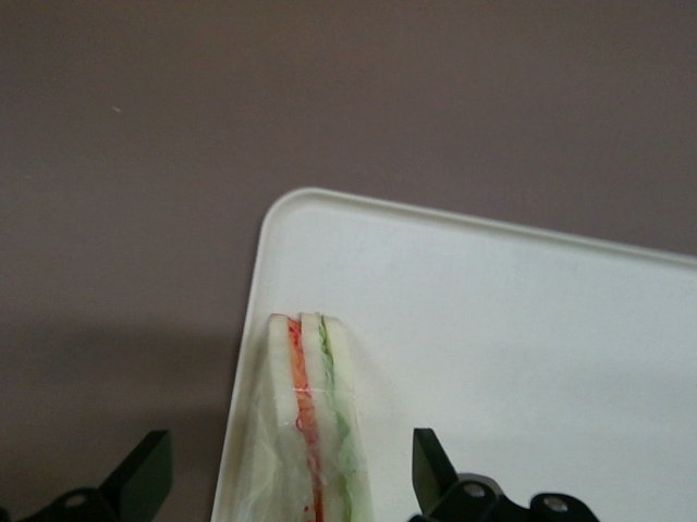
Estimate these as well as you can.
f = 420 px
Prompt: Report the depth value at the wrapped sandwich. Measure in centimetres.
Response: 20.5

